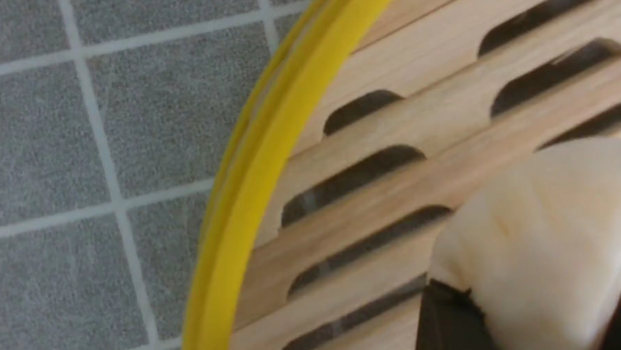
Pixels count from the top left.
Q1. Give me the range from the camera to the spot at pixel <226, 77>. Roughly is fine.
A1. about 0.16 m

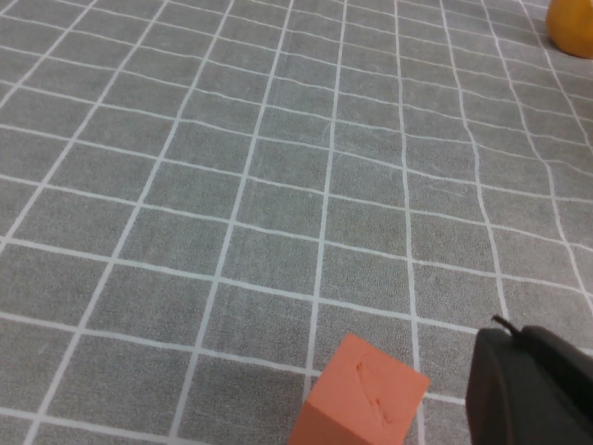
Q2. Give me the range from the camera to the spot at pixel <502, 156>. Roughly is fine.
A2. about 0.39 m

